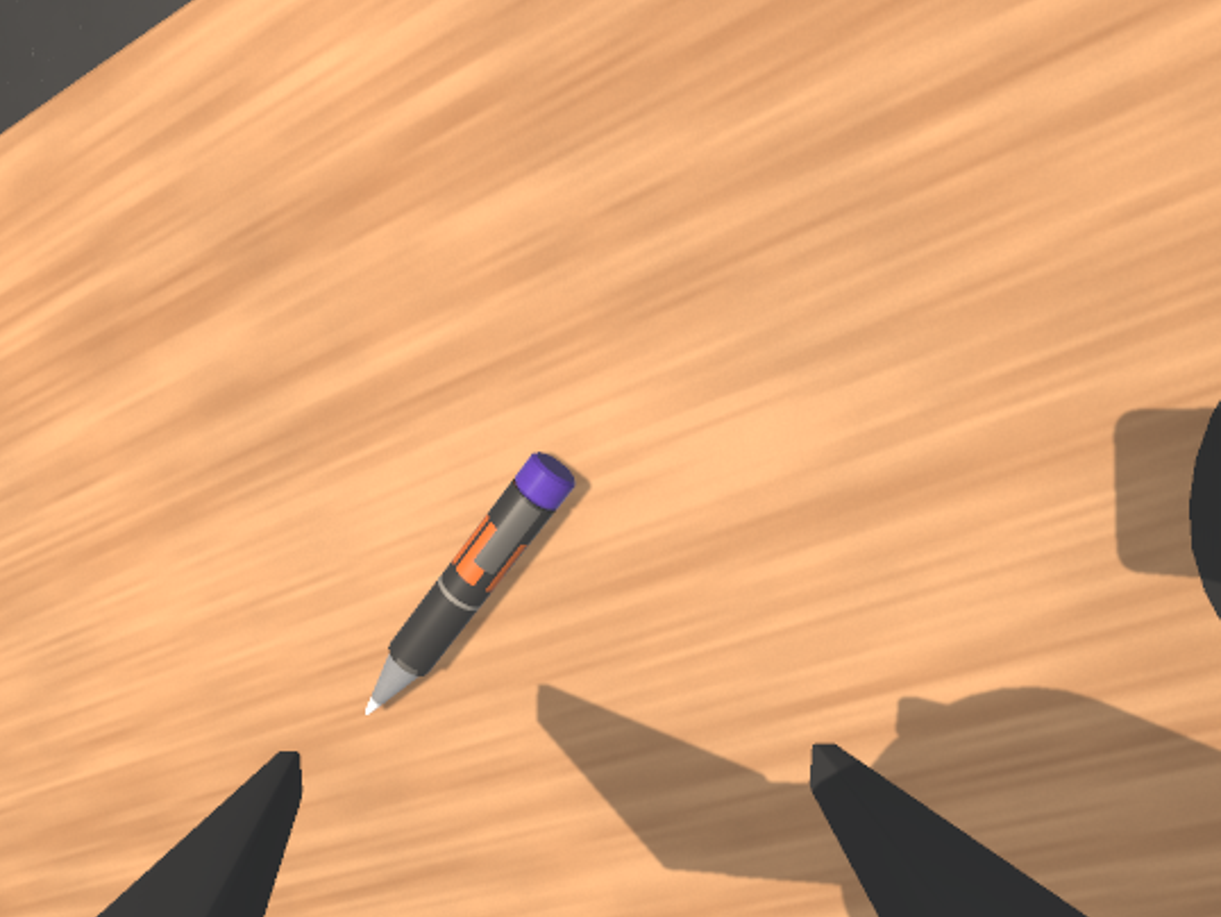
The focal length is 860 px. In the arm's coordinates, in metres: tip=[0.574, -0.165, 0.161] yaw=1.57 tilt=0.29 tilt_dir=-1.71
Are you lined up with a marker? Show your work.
Marker: at (473, 573)
Going straight down, the gripper lands at: (612, 634)
Error right in the picture ≈ -0.034 m
Error up in the picture ≈ 0.018 m
Picture right, in the arm's axes = (cos(yaw), sin(yaw)) = (cos(1.57), sin(1.57)) = (0.001, 1.000)
Picture up, in the arm's axes = (-sin(yaw), cos(yaw)) = (-1.000, 0.001)
Move = error right * picture right + error up * picture up = -0.034 * (0.001, 1.000) + 0.018 * (-1.000, 0.001) = (-0.018, -0.034) m
Goal = tip + move = (0.574, -0.165) + (-0.018, -0.034) = (0.556, -0.199) m
Length of the move = sqrt((-0.018)^2 + (-0.034)^2) = 0.038 m
Lined up (within 0.02 m)? 0.038 >= 0.02, so no
